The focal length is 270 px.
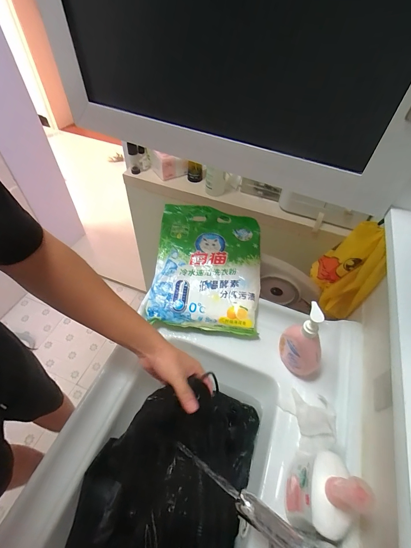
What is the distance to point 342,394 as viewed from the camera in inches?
20.30

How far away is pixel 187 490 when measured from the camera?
43.4 cm

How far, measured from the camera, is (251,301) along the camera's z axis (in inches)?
24.16

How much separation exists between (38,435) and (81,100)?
1.312 metres

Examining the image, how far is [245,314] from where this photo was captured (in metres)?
0.604

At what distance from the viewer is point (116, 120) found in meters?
0.454

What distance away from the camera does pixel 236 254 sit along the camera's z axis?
0.659m

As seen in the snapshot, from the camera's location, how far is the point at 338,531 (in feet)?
1.090

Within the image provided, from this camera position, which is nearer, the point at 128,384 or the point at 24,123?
the point at 128,384

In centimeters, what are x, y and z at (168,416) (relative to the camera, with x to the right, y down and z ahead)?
(-6.1, 23.4, 43.6)

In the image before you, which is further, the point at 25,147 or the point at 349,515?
the point at 25,147

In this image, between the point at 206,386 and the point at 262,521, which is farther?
the point at 206,386

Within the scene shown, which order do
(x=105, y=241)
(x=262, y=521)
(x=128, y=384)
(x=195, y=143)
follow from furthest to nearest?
(x=105, y=241), (x=128, y=384), (x=195, y=143), (x=262, y=521)

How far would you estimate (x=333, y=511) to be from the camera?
34.2 cm

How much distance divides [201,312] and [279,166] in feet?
1.118

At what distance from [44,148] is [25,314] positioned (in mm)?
893

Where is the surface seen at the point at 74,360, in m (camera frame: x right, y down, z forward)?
(-0.660, 0.435, 1.339)

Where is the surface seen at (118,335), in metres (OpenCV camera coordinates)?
(-0.145, 0.103, 0.444)

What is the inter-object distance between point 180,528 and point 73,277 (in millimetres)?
414

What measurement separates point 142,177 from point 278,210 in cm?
46.3

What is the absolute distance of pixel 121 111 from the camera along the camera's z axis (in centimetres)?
43.2

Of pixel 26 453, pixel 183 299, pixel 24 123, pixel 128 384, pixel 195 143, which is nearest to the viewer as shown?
pixel 195 143

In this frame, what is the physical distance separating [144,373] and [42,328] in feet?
3.733
